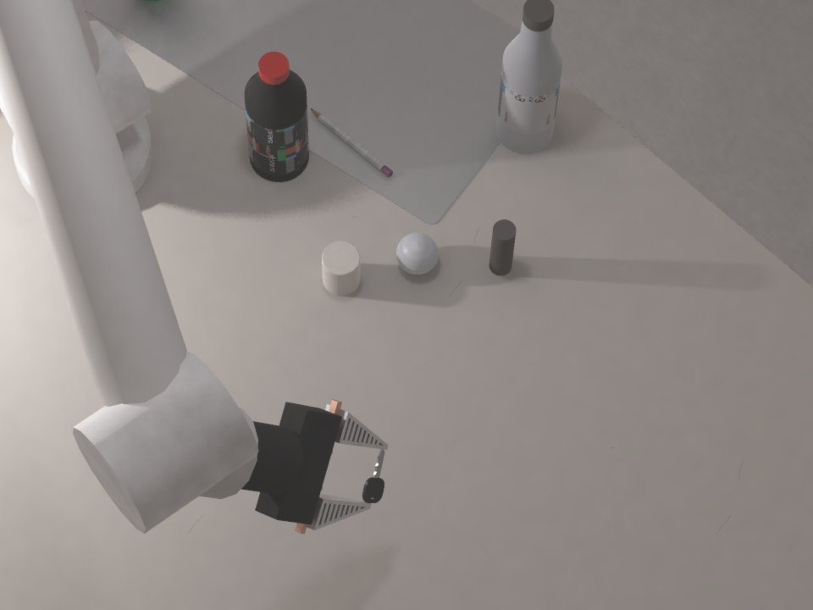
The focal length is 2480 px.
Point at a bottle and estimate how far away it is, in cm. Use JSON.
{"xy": [277, 119], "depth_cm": 244.9}
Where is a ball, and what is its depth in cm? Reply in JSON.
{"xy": [417, 253], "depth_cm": 248.5}
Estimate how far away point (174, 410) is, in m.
2.062
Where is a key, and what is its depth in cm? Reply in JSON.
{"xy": [374, 483], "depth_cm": 230.2}
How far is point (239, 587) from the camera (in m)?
2.371
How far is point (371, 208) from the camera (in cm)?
255.3
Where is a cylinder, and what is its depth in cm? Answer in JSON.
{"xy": [502, 247], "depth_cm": 246.5}
